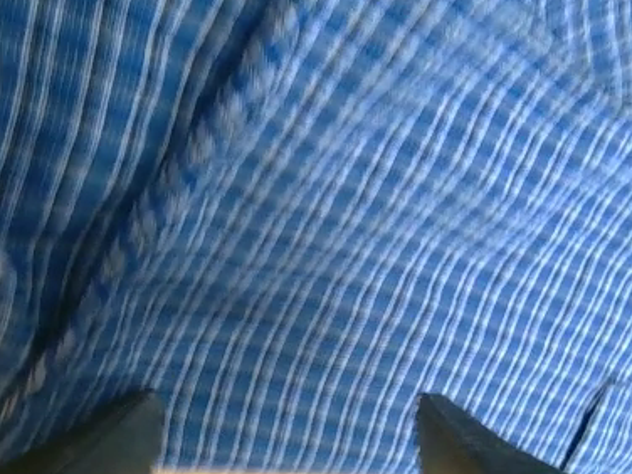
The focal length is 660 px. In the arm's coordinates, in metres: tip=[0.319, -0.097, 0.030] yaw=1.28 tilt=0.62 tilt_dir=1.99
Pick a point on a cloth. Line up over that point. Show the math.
Cloth: at (293, 177)
Spot straight below the gripper: (257, 374)
Gap right in the picture ≈ 0.007 m
Gap up in the picture ≈ 0.050 m
Picture right, in the arm's axes = (cos(yaw), sin(yaw)) = (cos(1.28), sin(1.28)) = (0.287, 0.958)
Picture up, in the arm's axes = (-sin(yaw), cos(yaw)) = (-0.958, 0.287)
Move = gap right × picture right + gap up × picture up = 0.007 × (0.287, 0.958) + 0.050 × (-0.958, 0.287) = (-0.046, 0.021) m
Goal = tip + move = (0.319, -0.097) + (-0.046, 0.021) = (0.273, -0.076) m
Length of the move = √((-0.046)² + 0.021²) = 0.051 m
Lined up before the move (within 0.02 m)? 0.051 ≥ 0.02, so no
